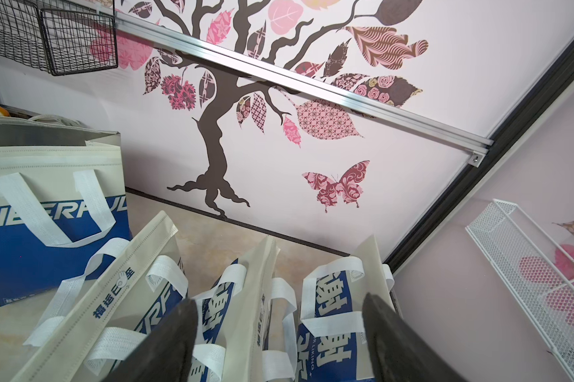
Input: need to line the fingers up with the white handle at (36, 215), which way, left or right? Reply in plain English.
Output: Should be left.
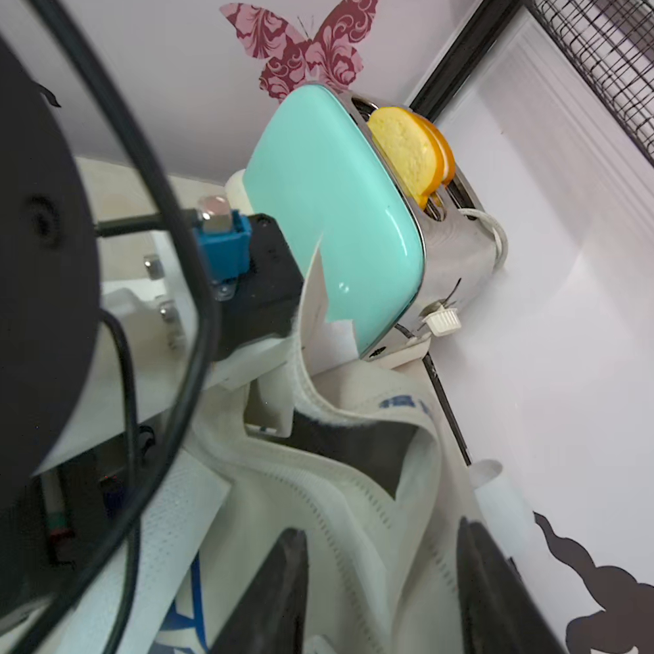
Input: need to line the fingers up with the toaster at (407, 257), which way, left or right? Reply in plain English.
Output: Should be right.
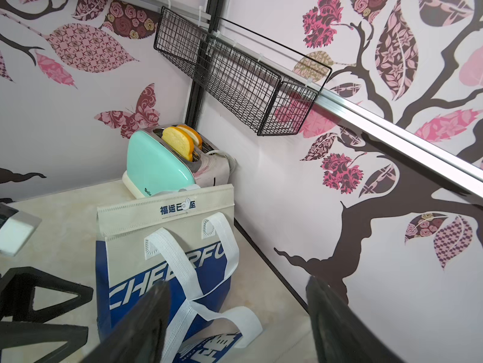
Input: need to line the fingers up with the toaster, which way, left or right? Reply in plain English.
Output: Should be left.
